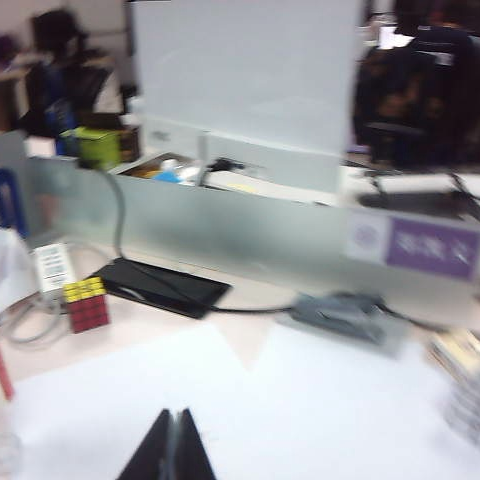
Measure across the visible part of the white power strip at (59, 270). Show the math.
True span ≈ 5.9 cm
Edge pixels: (37, 275), (72, 268)
Span in the image = √((72 − 37)² + (275 − 268)²) = 36 px
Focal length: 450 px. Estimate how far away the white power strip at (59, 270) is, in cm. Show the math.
Depth = focal length × true span / span in the image = 450 × 5.9 / 36 = 73.8 cm
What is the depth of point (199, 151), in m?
0.979
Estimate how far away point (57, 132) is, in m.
1.084
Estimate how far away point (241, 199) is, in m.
0.768
